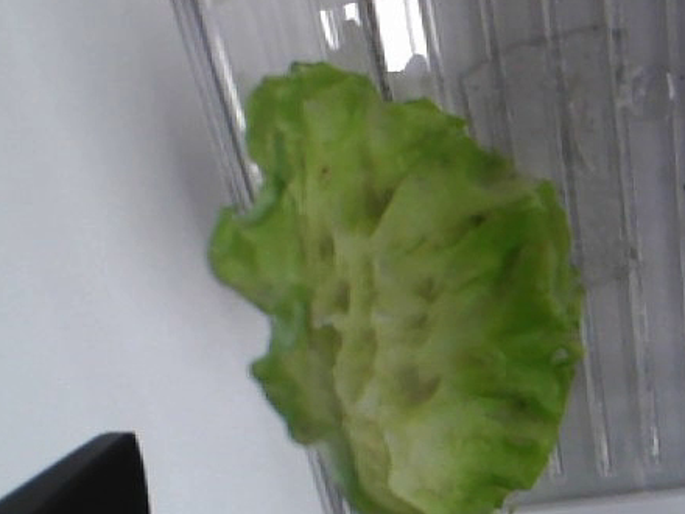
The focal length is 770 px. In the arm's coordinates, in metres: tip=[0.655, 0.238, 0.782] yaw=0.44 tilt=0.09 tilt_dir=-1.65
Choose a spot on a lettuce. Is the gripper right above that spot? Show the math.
Lettuce: at (402, 259)
Where the gripper would land: (432, 380)
Error right in the picture ≈ -0.006 m
Error up in the picture ≈ 0.025 m
Picture right, in the arm's axes = (cos(yaw), sin(yaw)) = (cos(0.44), sin(0.44)) = (0.905, 0.426)
Picture up, in the arm's axes = (-sin(yaw), cos(yaw)) = (-0.426, 0.905)
Move = error right × picture right + error up × picture up = -0.006 × (0.905, 0.426) + 0.025 × (-0.426, 0.905) = (-0.016, 0.020) m
Goal = tip + move = (0.655, 0.238) + (-0.016, 0.020) = (0.639, 0.258) m
Distance to move = √((-0.016)² + 0.020²) = 0.026 m
Lined up (within 0.02 m)? 0.026 ≥ 0.02, so no
